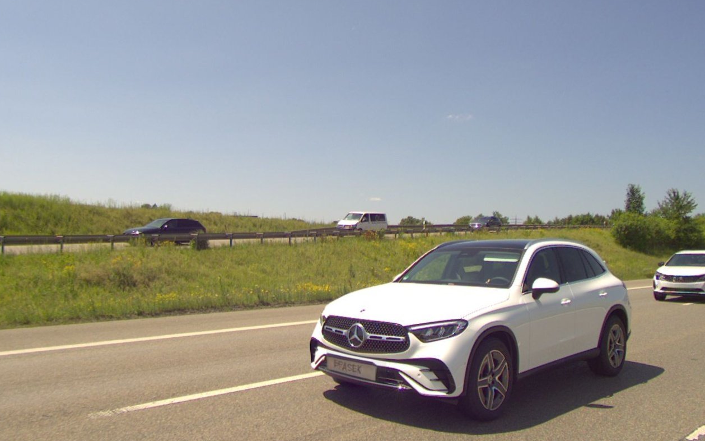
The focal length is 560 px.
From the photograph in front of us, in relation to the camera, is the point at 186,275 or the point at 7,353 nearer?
the point at 7,353

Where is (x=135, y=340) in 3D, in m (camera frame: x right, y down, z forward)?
(-3.62, 1.93, 8.83)

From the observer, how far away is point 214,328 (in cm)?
1048

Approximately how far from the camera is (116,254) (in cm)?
1953

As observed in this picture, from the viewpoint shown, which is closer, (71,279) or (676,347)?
(676,347)

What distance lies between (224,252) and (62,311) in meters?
12.7

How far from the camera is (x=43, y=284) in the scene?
51.3ft

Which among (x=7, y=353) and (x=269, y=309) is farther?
(x=269, y=309)

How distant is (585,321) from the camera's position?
6526 millimetres

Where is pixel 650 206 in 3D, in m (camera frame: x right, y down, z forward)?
(34.75, -1.42, 70.23)

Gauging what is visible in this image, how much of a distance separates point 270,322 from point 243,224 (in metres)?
32.2

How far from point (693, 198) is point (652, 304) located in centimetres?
6603

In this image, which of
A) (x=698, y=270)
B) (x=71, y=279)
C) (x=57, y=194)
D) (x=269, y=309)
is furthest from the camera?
(x=57, y=194)

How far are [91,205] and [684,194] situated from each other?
70.1m

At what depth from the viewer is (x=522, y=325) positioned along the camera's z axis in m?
5.45

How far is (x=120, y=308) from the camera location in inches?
489

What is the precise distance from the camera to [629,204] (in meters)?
71.1

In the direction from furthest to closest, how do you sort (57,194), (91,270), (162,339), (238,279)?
1. (57,194)
2. (238,279)
3. (91,270)
4. (162,339)

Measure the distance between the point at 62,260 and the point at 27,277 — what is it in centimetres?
198

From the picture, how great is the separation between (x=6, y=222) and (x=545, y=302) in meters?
30.5

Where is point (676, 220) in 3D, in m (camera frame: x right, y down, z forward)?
(38.91, 0.16, 72.52)

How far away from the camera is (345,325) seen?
608 centimetres

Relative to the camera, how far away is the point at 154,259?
20.4m
